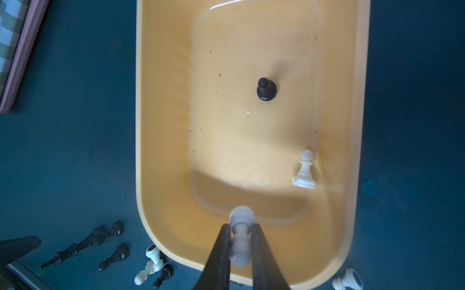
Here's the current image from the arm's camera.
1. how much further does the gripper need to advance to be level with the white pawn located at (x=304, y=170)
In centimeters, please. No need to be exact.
6
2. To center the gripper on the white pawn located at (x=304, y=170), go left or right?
right
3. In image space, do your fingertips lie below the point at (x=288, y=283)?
no
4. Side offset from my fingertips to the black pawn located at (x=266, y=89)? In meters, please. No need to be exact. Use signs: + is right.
0.03
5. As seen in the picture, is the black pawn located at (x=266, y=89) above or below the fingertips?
above
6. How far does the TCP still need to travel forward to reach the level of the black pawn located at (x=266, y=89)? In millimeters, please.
95
